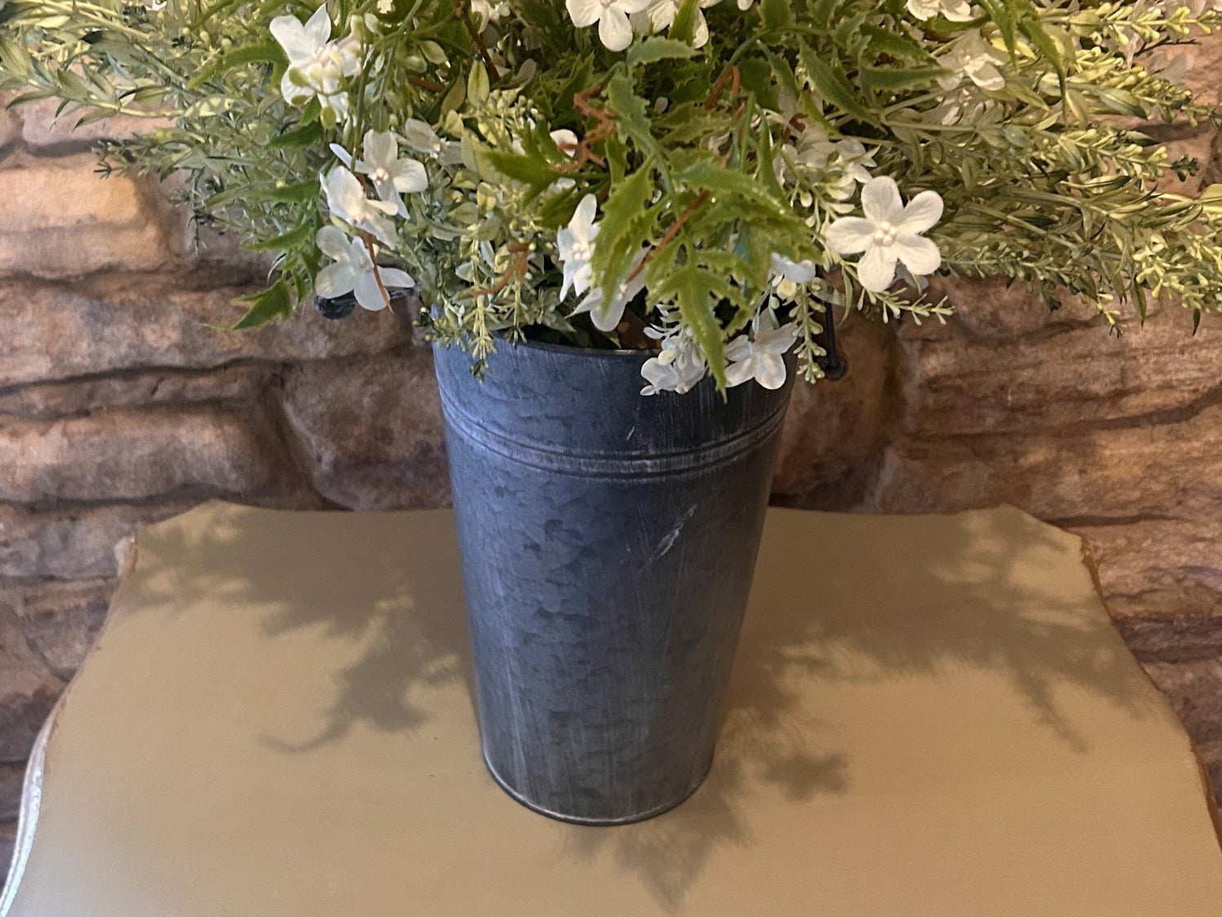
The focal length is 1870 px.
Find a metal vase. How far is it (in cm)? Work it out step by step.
Pixel: (602, 566)
Opposite edges: (597, 356), (610, 819)
Apparent size = √((610 − 597)² + (819 − 356)²) = 463 px
Real size ≈ 18.9 cm
Distance from the camera = focal length × real size / apparent size = 1870 × 18.9 / 463 = 76.3 cm
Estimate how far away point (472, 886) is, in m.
0.798
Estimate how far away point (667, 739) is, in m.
0.807
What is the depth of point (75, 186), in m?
0.979
